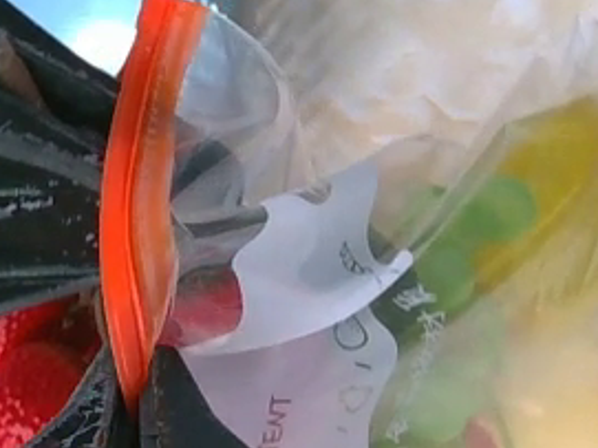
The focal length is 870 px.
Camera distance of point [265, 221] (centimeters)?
17.1 cm from the camera.
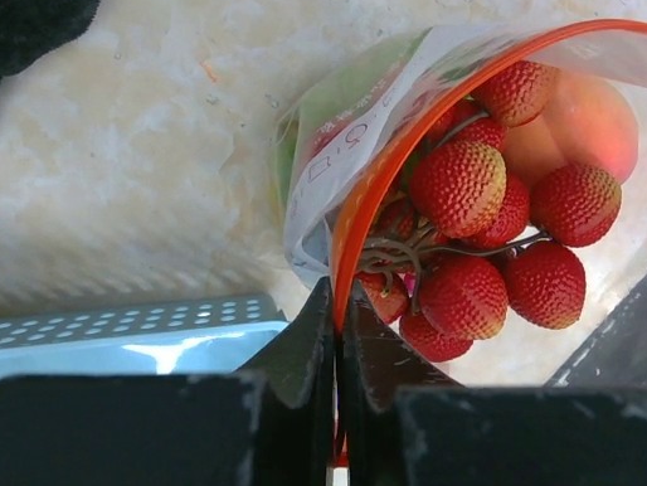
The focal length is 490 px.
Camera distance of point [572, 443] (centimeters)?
3.1 cm from the camera.
